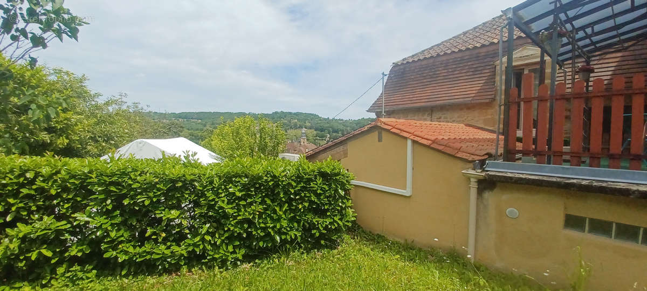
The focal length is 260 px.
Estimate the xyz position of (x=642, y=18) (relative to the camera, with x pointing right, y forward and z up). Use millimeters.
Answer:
(5901, 4844, 2349)

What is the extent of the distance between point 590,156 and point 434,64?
7.21 metres

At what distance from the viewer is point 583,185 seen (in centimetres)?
337

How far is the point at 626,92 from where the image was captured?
10.6 ft

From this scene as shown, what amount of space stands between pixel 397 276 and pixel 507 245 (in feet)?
6.13

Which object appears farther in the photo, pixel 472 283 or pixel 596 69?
pixel 596 69

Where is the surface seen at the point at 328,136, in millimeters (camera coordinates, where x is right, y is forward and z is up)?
(550, 28094, 955)

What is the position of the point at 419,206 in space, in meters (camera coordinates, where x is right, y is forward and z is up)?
(2.00, 5.43, -1.26)

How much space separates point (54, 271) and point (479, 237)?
673 centimetres

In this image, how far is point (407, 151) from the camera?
557 centimetres

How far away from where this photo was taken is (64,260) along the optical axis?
12.9ft

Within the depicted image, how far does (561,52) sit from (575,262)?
15.8 feet

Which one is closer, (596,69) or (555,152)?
(555,152)

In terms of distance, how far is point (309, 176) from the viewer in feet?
17.0

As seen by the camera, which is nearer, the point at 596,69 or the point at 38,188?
the point at 38,188

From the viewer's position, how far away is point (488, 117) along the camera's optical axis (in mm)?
8367

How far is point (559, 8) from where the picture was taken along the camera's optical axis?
4027mm

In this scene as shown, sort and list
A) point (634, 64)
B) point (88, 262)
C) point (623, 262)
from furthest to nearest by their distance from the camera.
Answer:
1. point (634, 64)
2. point (88, 262)
3. point (623, 262)

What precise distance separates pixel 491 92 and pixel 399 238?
5.58 m

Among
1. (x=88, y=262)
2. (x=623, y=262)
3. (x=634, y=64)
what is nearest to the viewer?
(x=623, y=262)

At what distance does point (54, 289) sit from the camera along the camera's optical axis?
145 inches

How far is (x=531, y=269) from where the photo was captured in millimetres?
4031

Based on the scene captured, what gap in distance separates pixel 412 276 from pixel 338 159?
369 cm
